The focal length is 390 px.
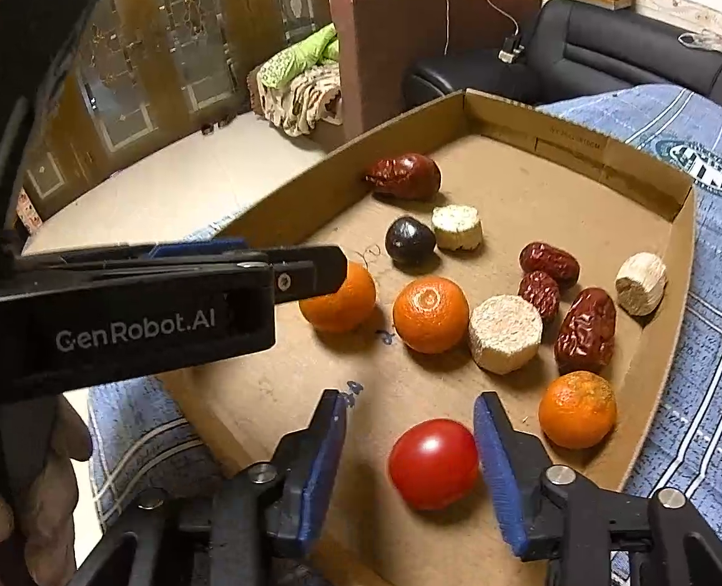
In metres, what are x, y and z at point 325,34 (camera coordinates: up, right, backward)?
(1.517, -0.253, -1.888)

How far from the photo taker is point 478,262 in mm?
198

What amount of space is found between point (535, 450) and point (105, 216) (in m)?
2.734

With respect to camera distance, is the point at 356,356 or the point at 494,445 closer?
the point at 494,445

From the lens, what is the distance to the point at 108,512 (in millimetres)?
130

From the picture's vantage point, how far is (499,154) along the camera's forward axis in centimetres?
27.4

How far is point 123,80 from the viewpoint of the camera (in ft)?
7.297

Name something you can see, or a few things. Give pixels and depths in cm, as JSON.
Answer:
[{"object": "dark plum", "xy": [410, 240], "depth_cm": 19.3}, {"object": "red tomato", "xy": [433, 463], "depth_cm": 10.9}]

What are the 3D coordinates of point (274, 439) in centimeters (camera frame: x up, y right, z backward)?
(-5.9, -3.7, -14.7)

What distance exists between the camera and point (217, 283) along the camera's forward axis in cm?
7.5

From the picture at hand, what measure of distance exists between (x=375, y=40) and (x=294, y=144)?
3.524 feet

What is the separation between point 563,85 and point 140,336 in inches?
61.88

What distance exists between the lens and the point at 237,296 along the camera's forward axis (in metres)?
0.079

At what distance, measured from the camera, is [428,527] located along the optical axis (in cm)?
11.7

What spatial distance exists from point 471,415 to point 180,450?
125 millimetres

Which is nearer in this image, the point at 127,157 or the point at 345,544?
the point at 345,544

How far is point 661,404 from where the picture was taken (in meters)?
0.133
